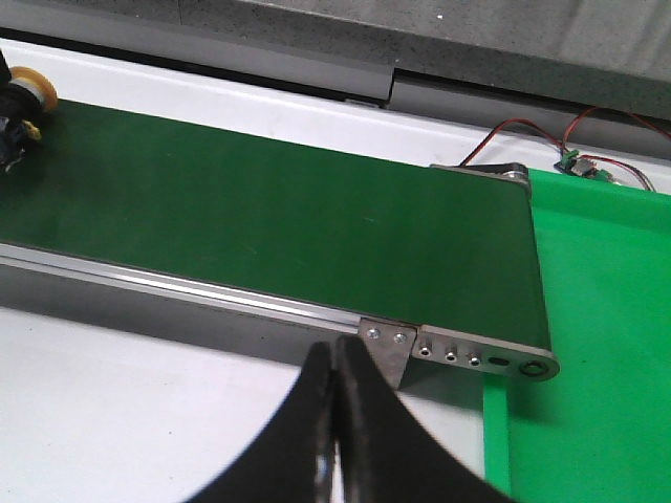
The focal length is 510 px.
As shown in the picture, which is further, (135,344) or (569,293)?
(569,293)

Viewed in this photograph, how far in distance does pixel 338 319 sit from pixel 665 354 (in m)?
0.255

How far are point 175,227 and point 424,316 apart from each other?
16.5 centimetres

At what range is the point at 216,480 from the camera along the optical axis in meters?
0.065

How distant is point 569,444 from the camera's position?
1.069 ft

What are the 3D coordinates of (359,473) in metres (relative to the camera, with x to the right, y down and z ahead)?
(0.004, 0.031, 0.069)

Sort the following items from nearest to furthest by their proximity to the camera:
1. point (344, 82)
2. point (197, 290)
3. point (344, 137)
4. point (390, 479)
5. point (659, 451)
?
point (390, 479), point (197, 290), point (659, 451), point (344, 137), point (344, 82)

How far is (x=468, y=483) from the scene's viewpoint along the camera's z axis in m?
0.063

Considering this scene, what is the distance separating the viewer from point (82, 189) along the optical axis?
345 millimetres

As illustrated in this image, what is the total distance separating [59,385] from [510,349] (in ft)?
0.898

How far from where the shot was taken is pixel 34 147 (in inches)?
14.48

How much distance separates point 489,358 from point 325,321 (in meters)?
0.096

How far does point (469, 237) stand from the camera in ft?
1.156

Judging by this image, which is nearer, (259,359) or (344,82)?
(259,359)

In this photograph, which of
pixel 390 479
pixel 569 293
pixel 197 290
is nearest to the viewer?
pixel 390 479

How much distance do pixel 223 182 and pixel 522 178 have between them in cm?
22.7

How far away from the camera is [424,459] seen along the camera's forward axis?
6.9cm

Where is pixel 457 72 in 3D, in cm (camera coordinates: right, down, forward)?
(12.5, -16.6, 51.8)

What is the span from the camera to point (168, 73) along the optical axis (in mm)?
583

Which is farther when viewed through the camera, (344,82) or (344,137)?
(344,82)

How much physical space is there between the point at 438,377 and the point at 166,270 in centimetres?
19.2

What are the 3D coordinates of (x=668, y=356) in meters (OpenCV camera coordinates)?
(0.245, 0.086, 0.379)

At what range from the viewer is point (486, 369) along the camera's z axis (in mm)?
304
